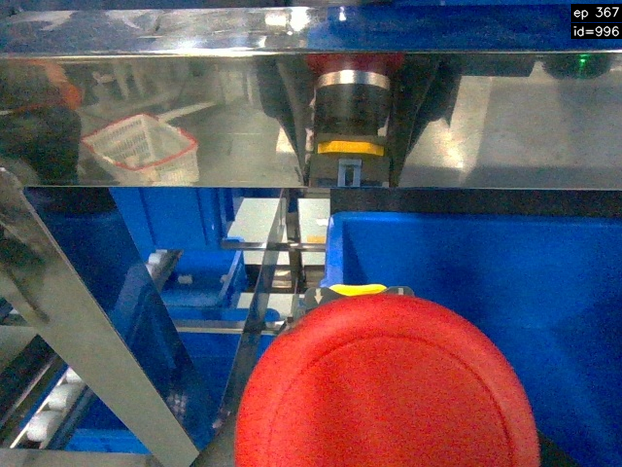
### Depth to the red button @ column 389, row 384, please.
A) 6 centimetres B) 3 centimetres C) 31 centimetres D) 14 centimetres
A) 6 centimetres

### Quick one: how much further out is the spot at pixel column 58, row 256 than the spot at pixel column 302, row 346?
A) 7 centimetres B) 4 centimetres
A) 7 centimetres

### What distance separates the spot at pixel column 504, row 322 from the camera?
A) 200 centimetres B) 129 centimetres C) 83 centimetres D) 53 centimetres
D) 53 centimetres

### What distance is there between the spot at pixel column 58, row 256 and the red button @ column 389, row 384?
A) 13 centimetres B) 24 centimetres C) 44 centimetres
A) 13 centimetres

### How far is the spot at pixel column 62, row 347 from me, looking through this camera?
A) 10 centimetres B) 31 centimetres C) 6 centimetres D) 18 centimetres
D) 18 centimetres

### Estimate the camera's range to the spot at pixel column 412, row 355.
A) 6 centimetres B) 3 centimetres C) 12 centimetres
A) 6 centimetres

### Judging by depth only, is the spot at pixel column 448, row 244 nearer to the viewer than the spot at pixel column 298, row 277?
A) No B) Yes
B) Yes

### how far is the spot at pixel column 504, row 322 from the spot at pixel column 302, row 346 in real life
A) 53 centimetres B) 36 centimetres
A) 53 centimetres

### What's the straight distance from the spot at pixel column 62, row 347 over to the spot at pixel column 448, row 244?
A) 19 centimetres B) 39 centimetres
B) 39 centimetres

